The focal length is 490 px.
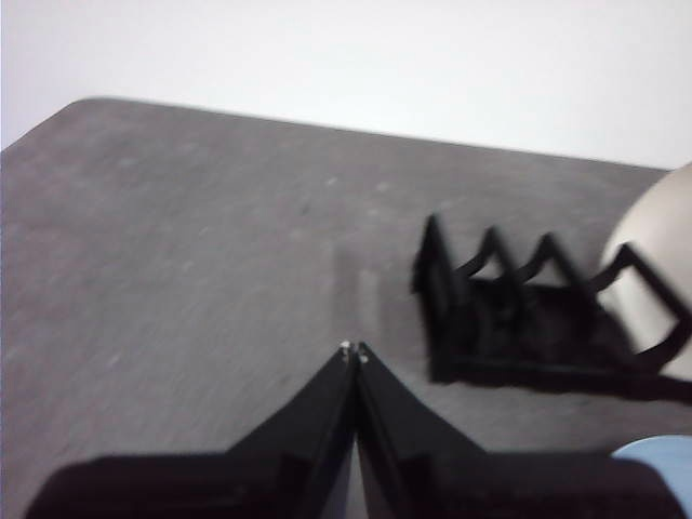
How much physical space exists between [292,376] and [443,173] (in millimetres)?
422

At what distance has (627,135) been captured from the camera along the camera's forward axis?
788mm

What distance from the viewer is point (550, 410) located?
34.9 centimetres

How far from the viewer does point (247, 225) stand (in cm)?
48.7

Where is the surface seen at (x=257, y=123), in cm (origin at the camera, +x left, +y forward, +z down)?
(14.2, 72.5, -20.1)

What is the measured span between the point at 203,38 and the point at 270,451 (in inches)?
28.61

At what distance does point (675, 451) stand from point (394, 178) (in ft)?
1.386

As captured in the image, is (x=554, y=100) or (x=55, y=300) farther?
(x=554, y=100)

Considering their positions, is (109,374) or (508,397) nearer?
(109,374)

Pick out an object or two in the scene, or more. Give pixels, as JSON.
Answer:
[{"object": "blue plate", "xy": [660, 460]}]

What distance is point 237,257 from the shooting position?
1.442 feet

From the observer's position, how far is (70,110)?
0.661 metres

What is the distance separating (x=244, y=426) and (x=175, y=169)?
14.22 inches

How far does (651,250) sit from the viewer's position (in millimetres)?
430

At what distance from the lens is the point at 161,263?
417mm

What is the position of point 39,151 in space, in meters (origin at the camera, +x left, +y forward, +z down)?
(0.348, 0.546, -0.120)

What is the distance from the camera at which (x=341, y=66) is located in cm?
72.0

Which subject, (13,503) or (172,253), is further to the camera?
(172,253)
